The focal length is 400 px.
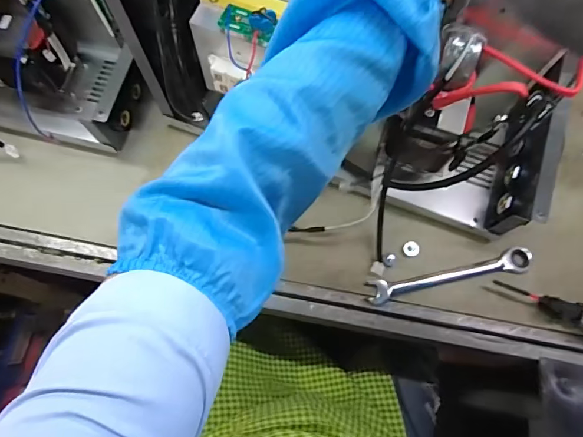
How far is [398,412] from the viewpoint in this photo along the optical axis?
24.04 inches

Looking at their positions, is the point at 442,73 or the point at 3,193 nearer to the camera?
the point at 442,73

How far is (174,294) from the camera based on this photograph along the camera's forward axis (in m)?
0.202

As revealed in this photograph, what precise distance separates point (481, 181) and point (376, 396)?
36.6cm

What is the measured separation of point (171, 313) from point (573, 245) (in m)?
0.568

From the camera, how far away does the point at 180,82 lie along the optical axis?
48.6cm

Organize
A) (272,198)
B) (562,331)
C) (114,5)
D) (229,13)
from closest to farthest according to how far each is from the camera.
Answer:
(272,198), (114,5), (229,13), (562,331)

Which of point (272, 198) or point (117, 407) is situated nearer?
point (117, 407)

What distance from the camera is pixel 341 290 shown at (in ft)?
1.742

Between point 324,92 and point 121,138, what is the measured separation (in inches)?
16.52

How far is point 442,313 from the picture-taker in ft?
1.709

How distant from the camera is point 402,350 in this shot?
698mm

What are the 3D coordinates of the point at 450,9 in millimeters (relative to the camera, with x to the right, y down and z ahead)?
(115, -151, 291)

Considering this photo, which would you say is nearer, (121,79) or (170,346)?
(170,346)

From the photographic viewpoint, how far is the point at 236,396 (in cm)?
60.1

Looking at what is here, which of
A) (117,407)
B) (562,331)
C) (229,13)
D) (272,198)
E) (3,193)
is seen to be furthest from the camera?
(3,193)

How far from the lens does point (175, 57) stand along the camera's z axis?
1.537 ft

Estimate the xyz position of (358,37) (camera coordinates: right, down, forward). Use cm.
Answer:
(4.4, -11.8, 26.2)

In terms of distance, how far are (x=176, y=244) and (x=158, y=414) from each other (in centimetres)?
8.3

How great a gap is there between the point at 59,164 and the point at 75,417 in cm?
56.0

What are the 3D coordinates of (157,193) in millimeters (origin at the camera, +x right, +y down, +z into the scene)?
(-78, -15, 234)

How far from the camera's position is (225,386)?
60.1 centimetres

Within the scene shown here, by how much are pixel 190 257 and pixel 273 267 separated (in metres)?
0.053
